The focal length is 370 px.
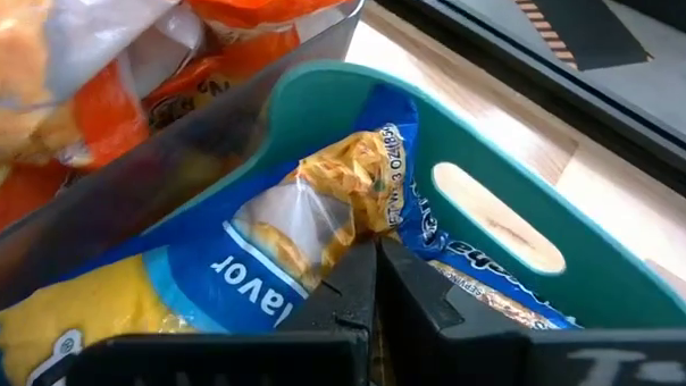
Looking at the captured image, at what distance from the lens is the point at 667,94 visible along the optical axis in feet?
5.05

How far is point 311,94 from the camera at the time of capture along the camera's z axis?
112 millimetres

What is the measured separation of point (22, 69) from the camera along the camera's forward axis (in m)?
0.07

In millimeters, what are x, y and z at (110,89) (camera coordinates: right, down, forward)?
(-49, -22, 79)

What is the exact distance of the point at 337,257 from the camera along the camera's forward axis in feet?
0.31

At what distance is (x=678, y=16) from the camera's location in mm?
1753

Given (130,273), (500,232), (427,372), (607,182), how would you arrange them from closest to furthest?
(427,372), (130,273), (500,232), (607,182)

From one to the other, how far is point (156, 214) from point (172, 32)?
0.06 metres

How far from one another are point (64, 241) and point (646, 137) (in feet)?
0.87

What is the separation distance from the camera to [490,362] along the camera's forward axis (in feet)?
0.14

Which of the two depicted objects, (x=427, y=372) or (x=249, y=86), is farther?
(x=249, y=86)

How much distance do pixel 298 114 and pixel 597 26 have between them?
2.12 metres

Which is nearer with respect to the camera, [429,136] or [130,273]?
[130,273]

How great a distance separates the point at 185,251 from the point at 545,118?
0.21 m

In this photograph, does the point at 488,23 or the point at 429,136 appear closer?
the point at 429,136

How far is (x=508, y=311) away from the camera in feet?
0.30

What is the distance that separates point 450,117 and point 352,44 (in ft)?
0.46

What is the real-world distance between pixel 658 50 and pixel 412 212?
87.61 inches

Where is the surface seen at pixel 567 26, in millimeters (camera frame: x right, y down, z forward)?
(1018, -755, 1669)

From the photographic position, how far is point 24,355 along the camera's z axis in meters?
0.08

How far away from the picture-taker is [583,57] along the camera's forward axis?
5.177 ft

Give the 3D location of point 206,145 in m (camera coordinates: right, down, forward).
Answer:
(-0.039, -0.014, 0.108)

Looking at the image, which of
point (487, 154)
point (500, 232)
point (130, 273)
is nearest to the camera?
point (130, 273)
